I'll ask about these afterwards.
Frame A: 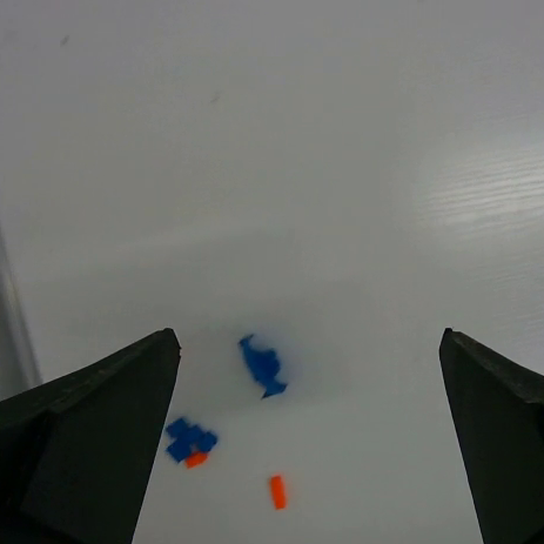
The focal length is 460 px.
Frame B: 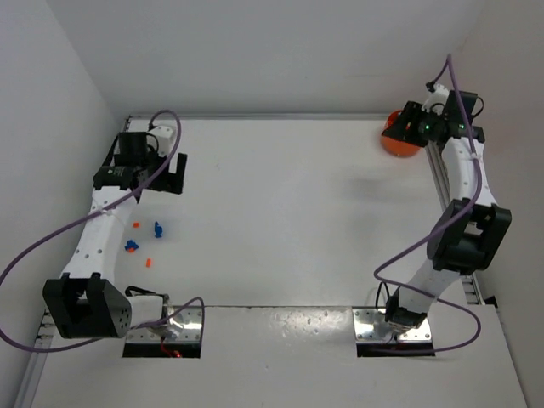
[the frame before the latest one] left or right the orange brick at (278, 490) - Left
